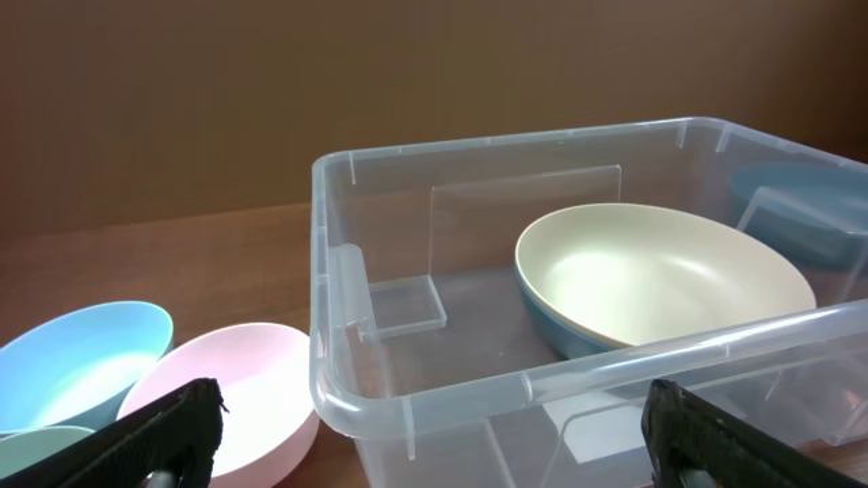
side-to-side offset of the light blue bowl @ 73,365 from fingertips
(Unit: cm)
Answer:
27.6 centimeters to the left
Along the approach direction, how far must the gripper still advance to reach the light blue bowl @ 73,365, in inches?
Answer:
About 7.3 inches
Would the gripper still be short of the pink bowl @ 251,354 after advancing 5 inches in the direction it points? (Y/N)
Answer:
Y
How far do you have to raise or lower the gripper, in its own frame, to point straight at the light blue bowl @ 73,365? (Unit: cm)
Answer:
15.6 centimeters down
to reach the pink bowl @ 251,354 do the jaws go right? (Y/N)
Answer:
N
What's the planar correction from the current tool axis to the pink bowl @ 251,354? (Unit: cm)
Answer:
13.1 centimeters to the left; 13.5 centimeters down
